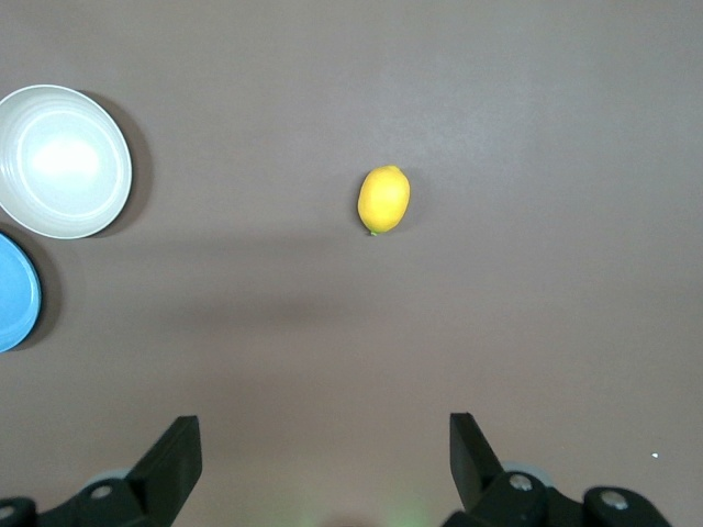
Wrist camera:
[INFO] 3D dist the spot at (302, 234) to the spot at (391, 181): 15 cm.
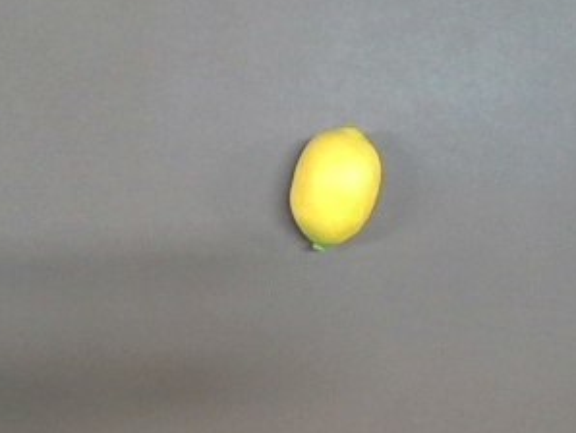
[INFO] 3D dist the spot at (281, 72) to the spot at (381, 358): 24 cm.
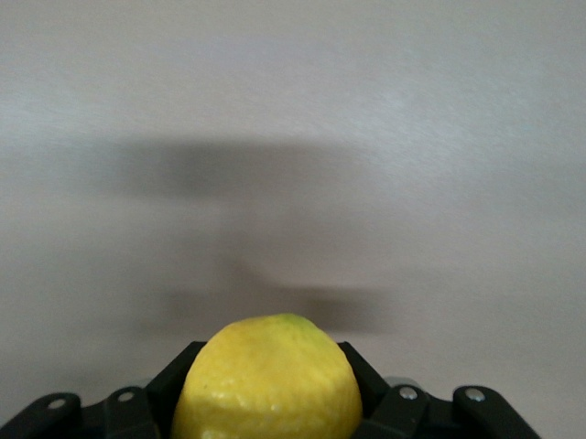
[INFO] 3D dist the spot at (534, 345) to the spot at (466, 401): 13 cm.
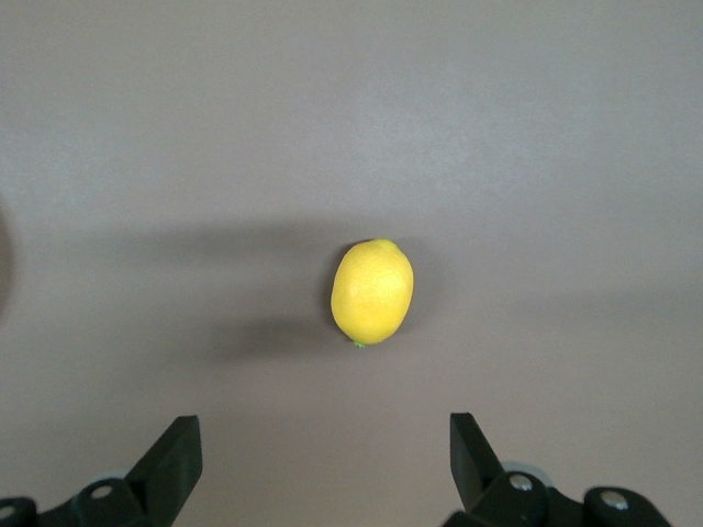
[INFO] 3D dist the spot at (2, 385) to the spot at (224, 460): 22 cm.
